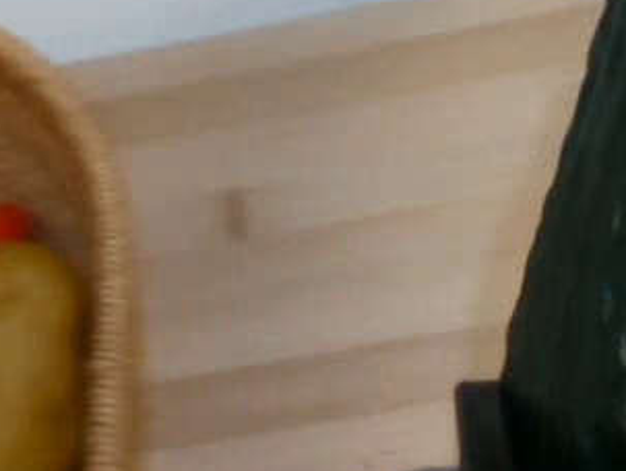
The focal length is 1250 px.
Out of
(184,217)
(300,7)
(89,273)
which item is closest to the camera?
(89,273)

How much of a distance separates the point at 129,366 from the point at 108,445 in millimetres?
28

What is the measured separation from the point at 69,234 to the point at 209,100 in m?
0.096

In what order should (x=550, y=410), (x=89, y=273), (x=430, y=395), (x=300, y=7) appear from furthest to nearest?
(x=300, y=7)
(x=430, y=395)
(x=89, y=273)
(x=550, y=410)

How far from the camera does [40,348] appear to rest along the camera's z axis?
1.133ft

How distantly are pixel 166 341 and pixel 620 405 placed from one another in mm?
298

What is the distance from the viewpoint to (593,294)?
16.0 centimetres

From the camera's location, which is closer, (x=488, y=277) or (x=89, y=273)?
(x=89, y=273)

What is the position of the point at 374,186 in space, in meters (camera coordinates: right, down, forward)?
(0.023, -0.018, 0.453)

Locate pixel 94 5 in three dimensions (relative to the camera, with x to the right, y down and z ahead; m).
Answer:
(-0.093, -0.098, 0.538)

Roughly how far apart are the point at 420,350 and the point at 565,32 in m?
0.139

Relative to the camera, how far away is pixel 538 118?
1.484ft

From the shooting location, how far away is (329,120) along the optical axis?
1.543 ft

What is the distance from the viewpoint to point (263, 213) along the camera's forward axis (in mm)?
457

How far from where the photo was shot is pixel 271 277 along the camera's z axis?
44.4 centimetres

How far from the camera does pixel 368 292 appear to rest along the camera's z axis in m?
0.434

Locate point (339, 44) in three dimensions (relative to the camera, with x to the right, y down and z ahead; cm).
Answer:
(1.0, -7.5, 48.6)

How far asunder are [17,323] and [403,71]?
0.192 m

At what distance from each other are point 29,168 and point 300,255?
0.320 ft

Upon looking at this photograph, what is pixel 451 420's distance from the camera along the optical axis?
15.99 inches

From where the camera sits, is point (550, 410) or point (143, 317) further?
point (143, 317)

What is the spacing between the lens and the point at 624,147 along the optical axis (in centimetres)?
15.9
